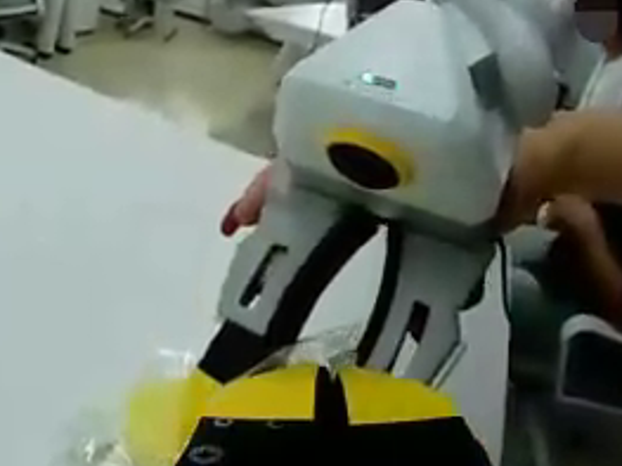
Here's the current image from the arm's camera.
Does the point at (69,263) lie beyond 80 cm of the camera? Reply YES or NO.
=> NO
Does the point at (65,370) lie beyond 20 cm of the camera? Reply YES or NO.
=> YES
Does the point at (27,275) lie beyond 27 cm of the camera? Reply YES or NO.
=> YES
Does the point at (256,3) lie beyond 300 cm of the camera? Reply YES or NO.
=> YES
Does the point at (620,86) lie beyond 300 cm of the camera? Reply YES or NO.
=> NO
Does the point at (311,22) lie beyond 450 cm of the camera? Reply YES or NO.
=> NO
